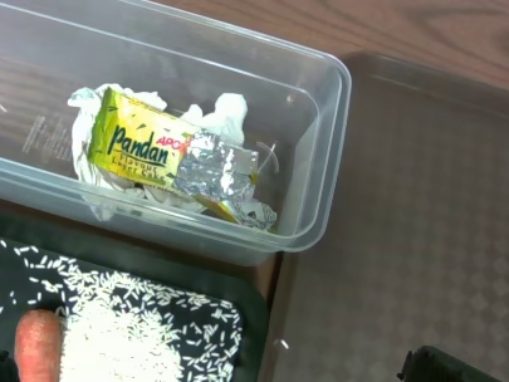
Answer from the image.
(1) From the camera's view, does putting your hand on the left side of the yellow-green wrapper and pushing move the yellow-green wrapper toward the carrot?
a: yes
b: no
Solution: b
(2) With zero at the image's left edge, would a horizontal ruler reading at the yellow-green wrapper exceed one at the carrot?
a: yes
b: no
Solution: a
